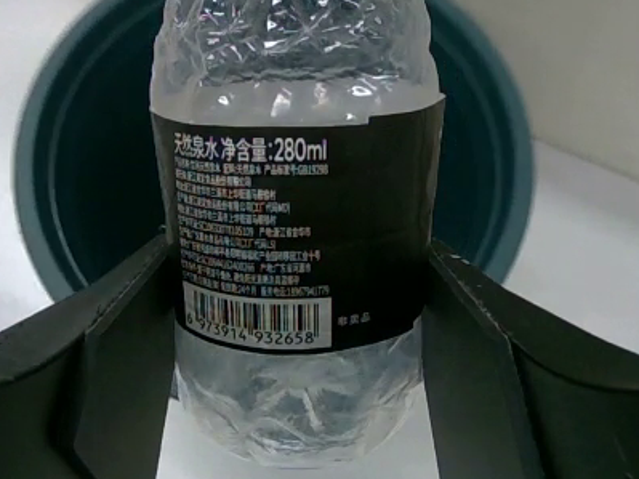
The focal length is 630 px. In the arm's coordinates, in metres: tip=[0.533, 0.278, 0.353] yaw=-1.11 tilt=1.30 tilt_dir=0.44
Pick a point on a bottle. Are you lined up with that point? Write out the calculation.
Bottle: at (297, 98)
Spot straight below the gripper: (297, 249)
Error right in the picture ≈ -0.002 m
Error up in the picture ≈ 0.011 m
Picture right, in the arm's axes = (cos(yaw), sin(yaw)) = (cos(-1.11), sin(-1.11)) = (0.445, -0.896)
Picture up, in the arm's axes = (-sin(yaw), cos(yaw)) = (0.896, 0.445)
Move = error right × picture right + error up × picture up = -0.002 × (0.445, -0.896) + 0.011 × (0.896, 0.445) = (0.009, 0.007) m
Target = tip + move = (0.533, 0.278) + (0.009, 0.007) = (0.542, 0.285) m
Length of the move = √(0.009² + 0.007²) = 0.011 m
Lined up (within 0.02 m)? 0.011 < 0.02, so yes
